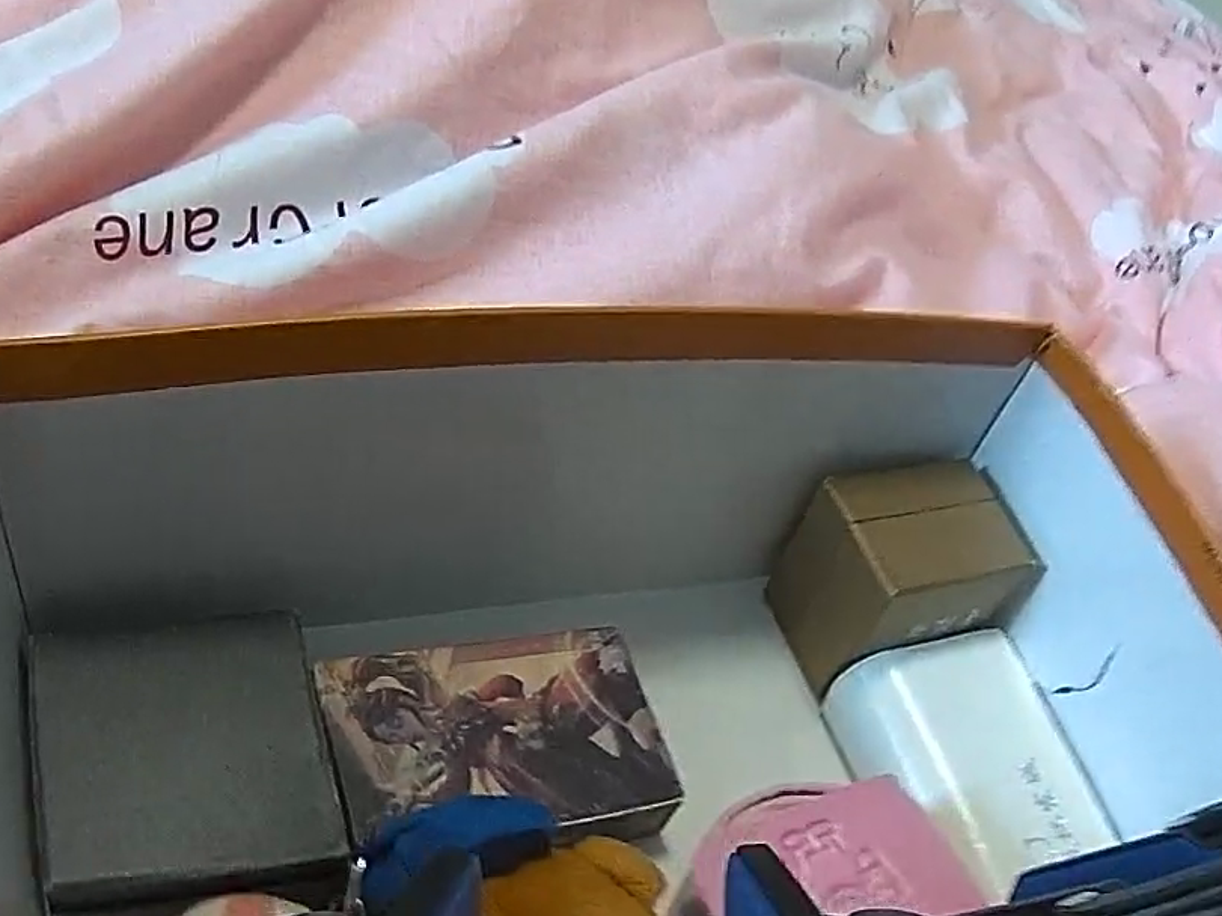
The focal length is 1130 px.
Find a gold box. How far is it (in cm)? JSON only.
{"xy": [909, 535], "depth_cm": 32.1}
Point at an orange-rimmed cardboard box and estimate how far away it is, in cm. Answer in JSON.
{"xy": [494, 327], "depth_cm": 25.3}
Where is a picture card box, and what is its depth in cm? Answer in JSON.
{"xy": [502, 716], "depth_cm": 29.2}
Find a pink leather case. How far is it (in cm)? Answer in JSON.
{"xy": [841, 851], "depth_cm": 25.2}
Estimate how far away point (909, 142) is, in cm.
57.1
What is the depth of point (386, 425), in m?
0.265
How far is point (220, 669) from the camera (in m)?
0.267
